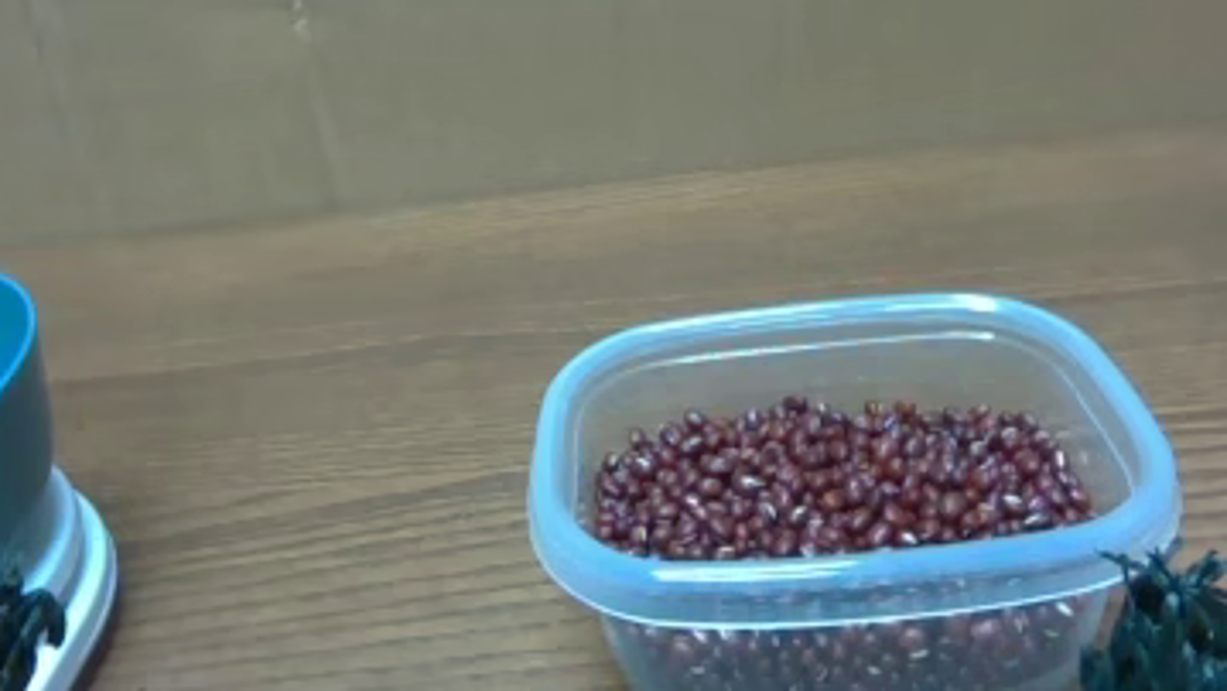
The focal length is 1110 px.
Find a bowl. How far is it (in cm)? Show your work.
Pixel: (914, 637)
Opposite edges: (534, 545), (1177, 489)
Size in the image = √((1177 - 534)² + (545 - 489)²) = 645 px
Real size ≈ 14.9 cm
Depth = focal length × real size / size in the image = 1110 × 14.9 / 645 = 25.6 cm
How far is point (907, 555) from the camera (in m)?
0.244
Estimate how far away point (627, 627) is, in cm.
26.3
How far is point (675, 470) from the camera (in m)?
0.322
